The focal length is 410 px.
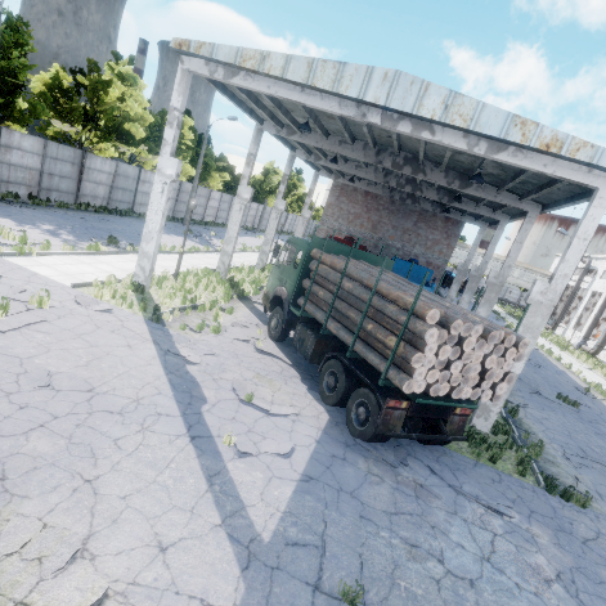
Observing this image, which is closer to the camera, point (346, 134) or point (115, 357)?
point (115, 357)

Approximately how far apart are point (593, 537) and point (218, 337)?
35.9 feet

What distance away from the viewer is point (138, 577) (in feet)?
15.1

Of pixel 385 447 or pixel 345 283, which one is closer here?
pixel 385 447

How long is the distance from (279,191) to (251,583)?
2441 cm

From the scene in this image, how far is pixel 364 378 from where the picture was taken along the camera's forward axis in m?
9.74

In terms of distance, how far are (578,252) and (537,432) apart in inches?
262

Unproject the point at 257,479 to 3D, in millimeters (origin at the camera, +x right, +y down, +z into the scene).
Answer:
(-807, 3141, 7056)

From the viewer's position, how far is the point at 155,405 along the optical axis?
27.0 feet

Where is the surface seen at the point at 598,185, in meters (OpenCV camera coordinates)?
(7.88, -3.07, 11.54)

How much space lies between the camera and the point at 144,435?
7186 millimetres

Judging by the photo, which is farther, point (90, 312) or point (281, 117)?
point (281, 117)

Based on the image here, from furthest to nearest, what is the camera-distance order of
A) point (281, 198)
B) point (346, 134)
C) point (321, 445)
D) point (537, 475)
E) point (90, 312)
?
point (281, 198) > point (346, 134) > point (90, 312) > point (537, 475) > point (321, 445)

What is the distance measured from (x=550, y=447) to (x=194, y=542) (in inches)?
506

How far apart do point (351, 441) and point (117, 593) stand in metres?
6.10

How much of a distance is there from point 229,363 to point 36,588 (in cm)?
761

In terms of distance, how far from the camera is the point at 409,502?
25.9 feet

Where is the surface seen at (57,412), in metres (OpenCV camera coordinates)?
(-4.35, 1.94, 7.00)

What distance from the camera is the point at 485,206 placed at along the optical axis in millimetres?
24152

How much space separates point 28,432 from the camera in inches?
248

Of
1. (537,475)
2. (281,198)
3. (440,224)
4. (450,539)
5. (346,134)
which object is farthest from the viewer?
(440,224)

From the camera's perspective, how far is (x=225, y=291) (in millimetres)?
18486

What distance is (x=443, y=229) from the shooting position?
32136 mm
